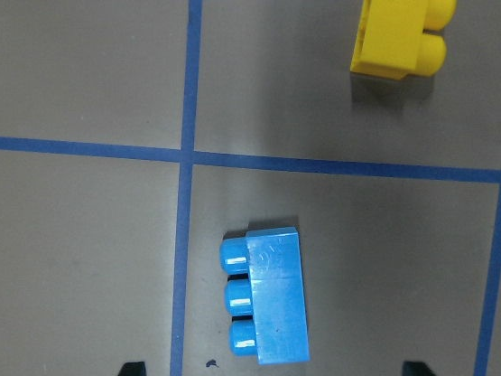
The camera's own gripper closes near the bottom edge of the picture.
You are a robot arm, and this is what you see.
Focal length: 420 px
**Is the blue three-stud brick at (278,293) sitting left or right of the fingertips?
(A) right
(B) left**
(A) right

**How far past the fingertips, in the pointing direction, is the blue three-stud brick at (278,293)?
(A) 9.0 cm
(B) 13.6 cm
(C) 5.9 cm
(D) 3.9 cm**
(B) 13.6 cm

